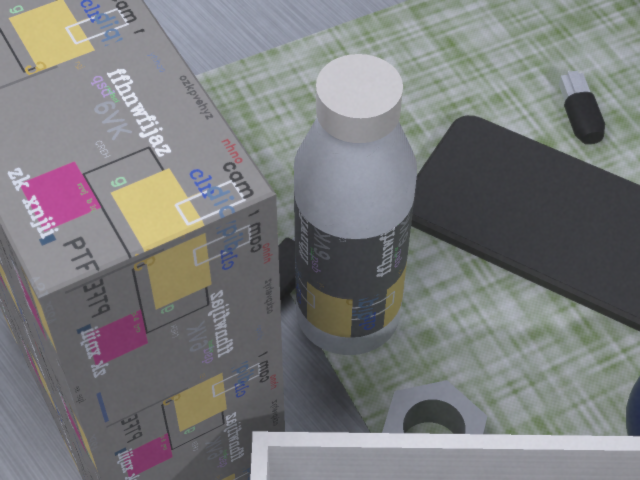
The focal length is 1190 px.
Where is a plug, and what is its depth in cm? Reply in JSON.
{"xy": [582, 108], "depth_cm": 58.2}
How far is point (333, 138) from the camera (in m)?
0.418
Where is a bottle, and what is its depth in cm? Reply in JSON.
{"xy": [353, 208], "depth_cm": 43.1}
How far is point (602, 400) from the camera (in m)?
0.503
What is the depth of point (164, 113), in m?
0.305
